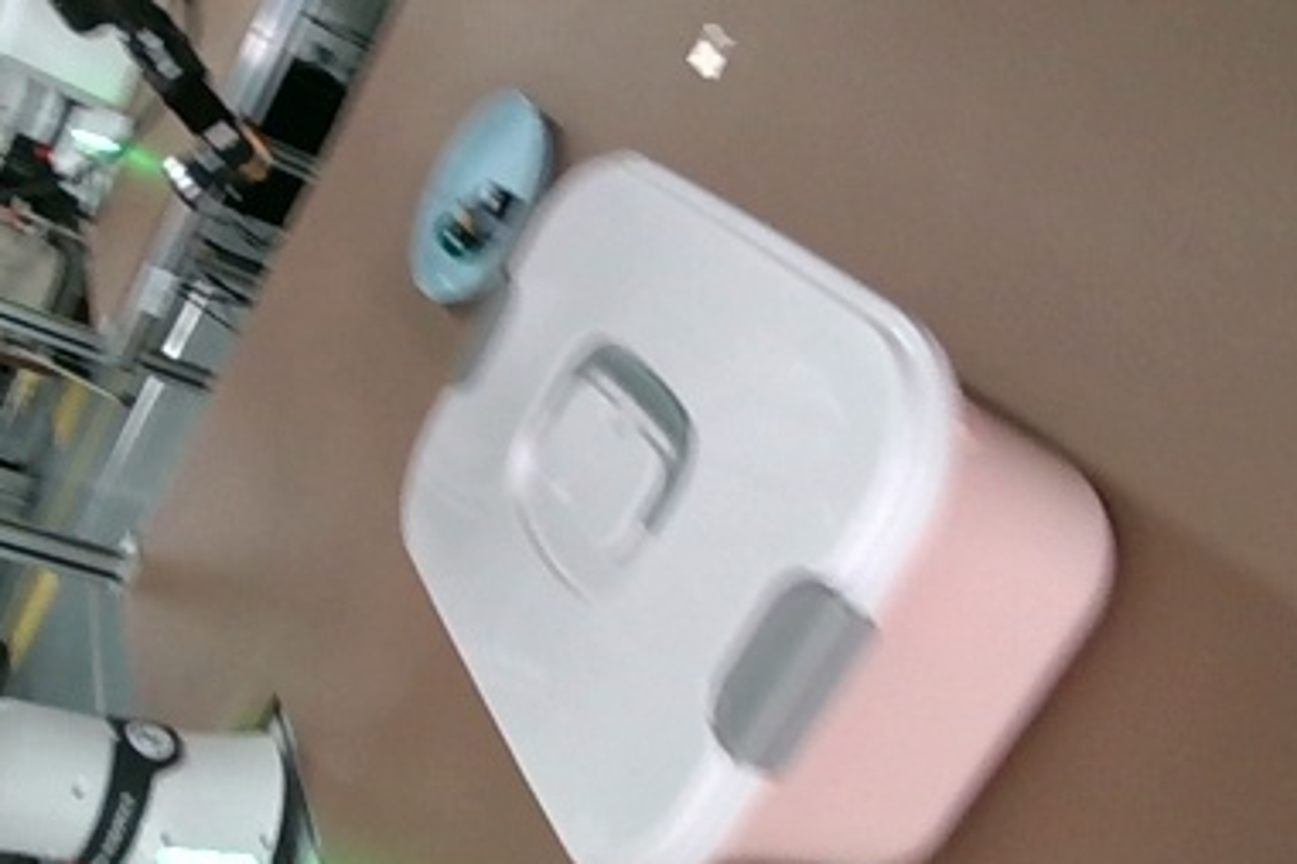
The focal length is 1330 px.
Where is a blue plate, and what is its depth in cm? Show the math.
Pixel: (493, 172)
Endpoints: (432, 299), (525, 101)
Size in the image = √((525 − 432)² + (299 − 101)²) = 219 px
True size ≈ 18.1 cm
Distance from the camera = focal length × true size / size in the image = 1330 × 18.1 / 219 = 109.9 cm
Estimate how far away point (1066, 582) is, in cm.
49.0
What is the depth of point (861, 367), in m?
0.446
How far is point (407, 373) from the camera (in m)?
1.151
